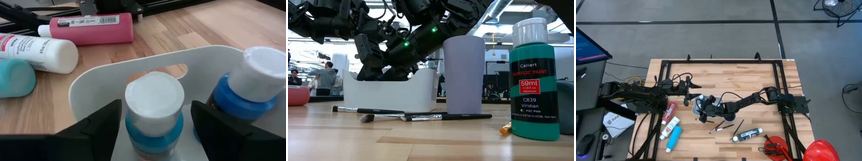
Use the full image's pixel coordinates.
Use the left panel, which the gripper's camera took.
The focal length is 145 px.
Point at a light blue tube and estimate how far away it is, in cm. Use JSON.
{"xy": [16, 77], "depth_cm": 17.9}
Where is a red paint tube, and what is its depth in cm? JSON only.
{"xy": [91, 27], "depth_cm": 23.7}
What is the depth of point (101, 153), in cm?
7.1
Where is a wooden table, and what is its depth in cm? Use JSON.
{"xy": [214, 22], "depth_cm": 30.7}
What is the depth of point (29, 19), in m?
0.257
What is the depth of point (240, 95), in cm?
8.7
